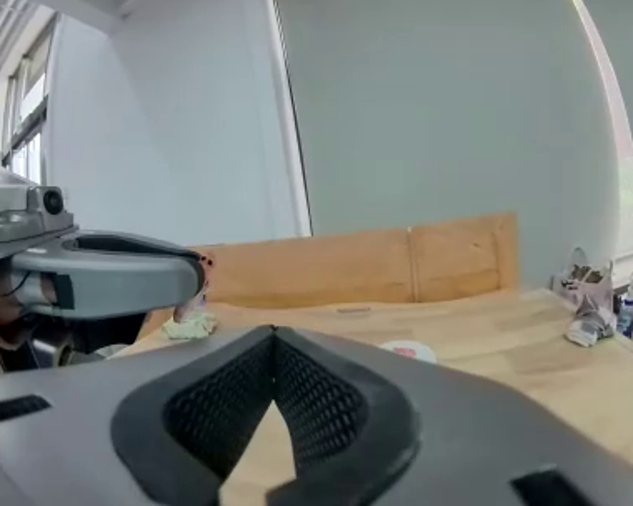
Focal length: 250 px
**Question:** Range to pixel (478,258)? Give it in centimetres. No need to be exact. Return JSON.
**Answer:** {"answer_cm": 88}

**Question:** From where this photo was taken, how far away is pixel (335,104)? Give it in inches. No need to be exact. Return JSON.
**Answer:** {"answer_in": 42}

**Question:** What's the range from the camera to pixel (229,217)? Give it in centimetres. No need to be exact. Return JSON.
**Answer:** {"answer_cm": 115}

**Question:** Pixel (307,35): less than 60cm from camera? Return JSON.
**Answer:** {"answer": false}

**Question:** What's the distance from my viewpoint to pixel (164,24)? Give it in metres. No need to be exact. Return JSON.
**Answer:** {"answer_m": 1.01}

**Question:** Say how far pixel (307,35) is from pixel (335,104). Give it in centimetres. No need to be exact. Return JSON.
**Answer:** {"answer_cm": 44}

